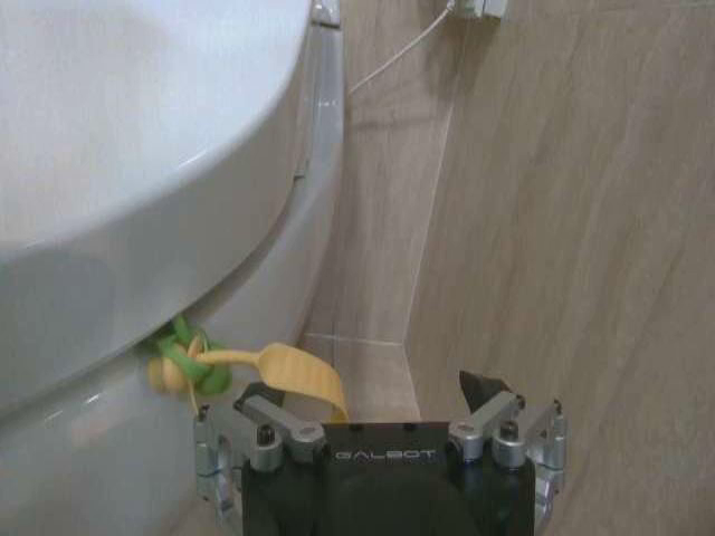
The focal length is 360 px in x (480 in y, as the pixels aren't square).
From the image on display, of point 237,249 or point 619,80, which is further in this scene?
point 619,80

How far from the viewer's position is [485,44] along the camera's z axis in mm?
651

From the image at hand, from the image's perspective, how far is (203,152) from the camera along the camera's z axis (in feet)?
0.558

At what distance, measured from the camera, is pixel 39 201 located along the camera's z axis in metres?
0.127

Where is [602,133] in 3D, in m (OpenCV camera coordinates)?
(0.252, -0.108, 0.370)

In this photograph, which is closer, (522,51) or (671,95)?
(671,95)

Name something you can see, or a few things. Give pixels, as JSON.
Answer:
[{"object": "white ceramic toilet bowl", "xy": [79, 448]}]

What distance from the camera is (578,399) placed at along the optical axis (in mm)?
375

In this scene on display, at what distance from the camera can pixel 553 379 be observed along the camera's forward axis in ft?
1.359

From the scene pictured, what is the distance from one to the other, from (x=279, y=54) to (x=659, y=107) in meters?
0.321

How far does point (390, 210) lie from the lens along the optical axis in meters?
0.810

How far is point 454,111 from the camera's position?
767mm

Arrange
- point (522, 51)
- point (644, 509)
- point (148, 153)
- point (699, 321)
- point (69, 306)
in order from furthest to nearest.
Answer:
point (522, 51) → point (644, 509) → point (699, 321) → point (148, 153) → point (69, 306)

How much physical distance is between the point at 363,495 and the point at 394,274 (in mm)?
745

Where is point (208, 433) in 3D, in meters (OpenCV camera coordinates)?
(-0.060, 0.048, 0.145)

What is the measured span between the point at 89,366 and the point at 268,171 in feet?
0.403

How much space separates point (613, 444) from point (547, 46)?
37.0 centimetres

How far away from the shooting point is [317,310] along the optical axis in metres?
0.873
